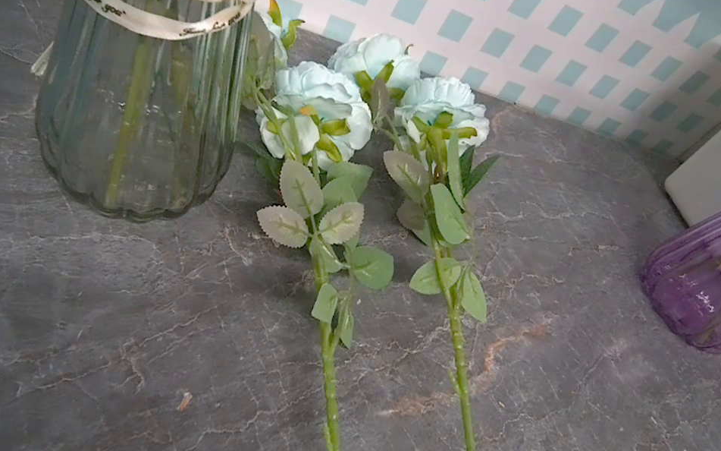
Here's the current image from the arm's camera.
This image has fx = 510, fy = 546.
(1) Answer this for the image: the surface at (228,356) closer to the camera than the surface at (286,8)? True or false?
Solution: True.
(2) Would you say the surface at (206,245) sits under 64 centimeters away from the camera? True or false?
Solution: True.
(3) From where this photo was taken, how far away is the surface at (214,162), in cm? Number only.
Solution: 28.1
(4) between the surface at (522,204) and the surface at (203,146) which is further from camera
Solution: surface at (522,204)
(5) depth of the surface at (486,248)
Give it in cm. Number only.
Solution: 42.0
